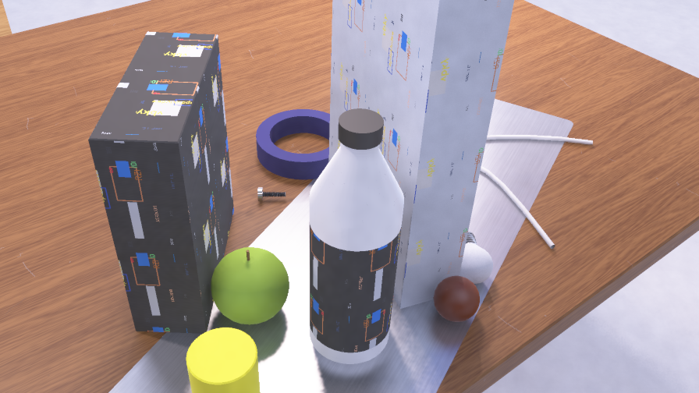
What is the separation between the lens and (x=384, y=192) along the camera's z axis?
46.5cm

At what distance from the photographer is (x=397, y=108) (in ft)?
1.701

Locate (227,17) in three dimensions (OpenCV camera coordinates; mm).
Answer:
(-190, -278, 1055)

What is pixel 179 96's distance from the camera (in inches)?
19.52

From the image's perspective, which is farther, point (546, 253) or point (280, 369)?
point (546, 253)

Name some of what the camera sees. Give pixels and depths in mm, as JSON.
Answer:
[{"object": "bulb", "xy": [475, 261], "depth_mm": 612}, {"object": "bolt", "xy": [268, 194], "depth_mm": 711}, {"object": "ball", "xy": [456, 299], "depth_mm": 572}, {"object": "box", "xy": [167, 179], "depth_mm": 471}]

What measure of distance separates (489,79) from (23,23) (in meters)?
2.580

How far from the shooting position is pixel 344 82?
61.8 cm

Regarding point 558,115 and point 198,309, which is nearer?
point 198,309

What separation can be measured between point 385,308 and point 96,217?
32.9cm

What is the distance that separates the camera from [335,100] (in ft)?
2.144

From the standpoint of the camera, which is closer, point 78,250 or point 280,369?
point 280,369

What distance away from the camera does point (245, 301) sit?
0.548 meters

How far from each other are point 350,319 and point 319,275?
1.75 inches

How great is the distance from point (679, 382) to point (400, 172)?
1.177 meters

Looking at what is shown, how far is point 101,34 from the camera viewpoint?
3.262ft

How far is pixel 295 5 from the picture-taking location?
3.609ft

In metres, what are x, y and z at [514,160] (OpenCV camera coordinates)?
(0.192, -0.042, 0.789)
